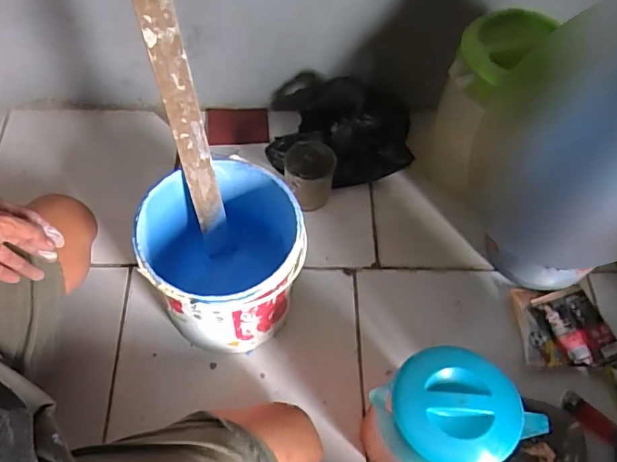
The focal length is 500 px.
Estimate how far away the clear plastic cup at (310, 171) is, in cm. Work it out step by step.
Edge pixels: (310, 139), (310, 211)
True size ≈ 10.4 cm
Size in the image = 211 - 139 = 72 px
Depth = focal length * true size / size in the image = 500 * 10.4 / 72 = 72.2 cm
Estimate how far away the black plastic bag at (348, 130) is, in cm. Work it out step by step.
Edge pixels: (264, 153), (412, 153)
True size ≈ 22.5 cm
Size in the image = 412 - 264 = 148 px
Depth = focal length * true size / size in the image = 500 * 22.5 / 148 = 76.0 cm
